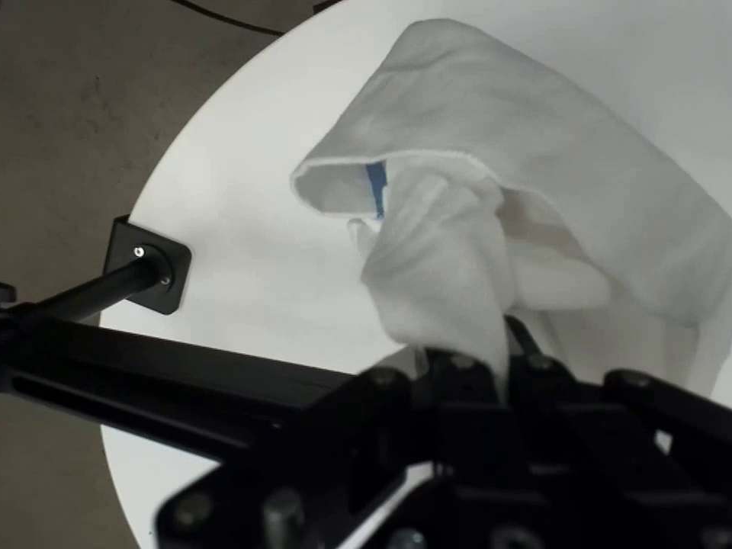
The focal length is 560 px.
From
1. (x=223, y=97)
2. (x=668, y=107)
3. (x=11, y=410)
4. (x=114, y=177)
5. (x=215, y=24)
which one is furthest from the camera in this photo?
(x=11, y=410)

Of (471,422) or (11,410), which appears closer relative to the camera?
(471,422)

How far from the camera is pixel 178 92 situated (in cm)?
129.3

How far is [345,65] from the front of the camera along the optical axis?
502mm

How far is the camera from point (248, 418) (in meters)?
0.31

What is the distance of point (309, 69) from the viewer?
1.668ft

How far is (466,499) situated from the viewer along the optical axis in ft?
0.27

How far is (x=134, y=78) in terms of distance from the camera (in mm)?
1302

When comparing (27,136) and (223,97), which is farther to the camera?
(27,136)

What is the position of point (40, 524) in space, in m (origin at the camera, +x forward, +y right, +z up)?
(1.685, -0.986, -0.756)

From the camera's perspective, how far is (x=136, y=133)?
4.375ft

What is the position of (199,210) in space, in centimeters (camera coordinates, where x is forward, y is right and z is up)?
(56.0, -16.7, 6.5)

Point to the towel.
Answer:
(560, 146)

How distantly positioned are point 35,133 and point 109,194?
0.774 feet

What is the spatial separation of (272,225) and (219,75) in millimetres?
860

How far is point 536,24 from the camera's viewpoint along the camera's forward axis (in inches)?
18.15

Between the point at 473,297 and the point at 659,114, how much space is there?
387 millimetres

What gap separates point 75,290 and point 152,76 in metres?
0.99
